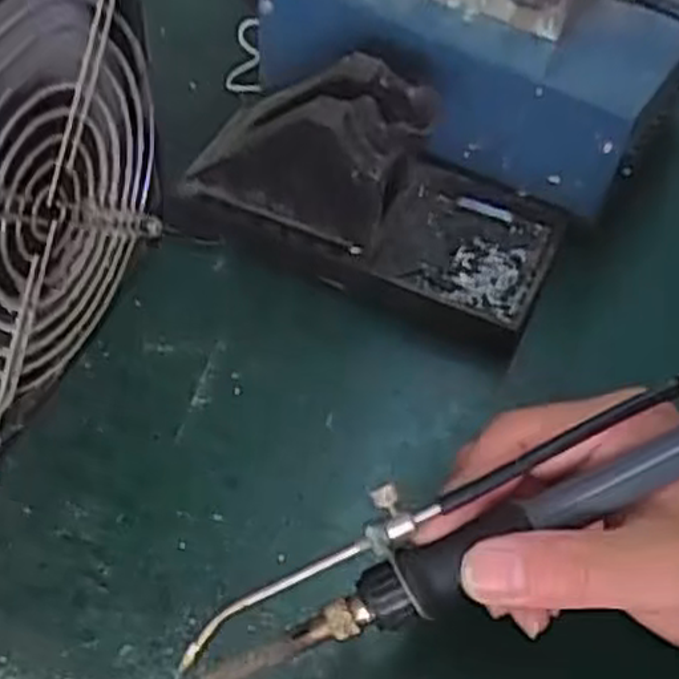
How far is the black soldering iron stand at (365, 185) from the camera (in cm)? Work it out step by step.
Opposite edges: (223, 123), (554, 258)
Physical span ≈ 15.0 cm
Span in pixels = √((554 − 223)² + (258 − 123)²) = 357 px
Focal length ≈ 940 px
Depth = focal length × physical span / span in pixels = 940 × 15.0 / 357 = 39.5 cm
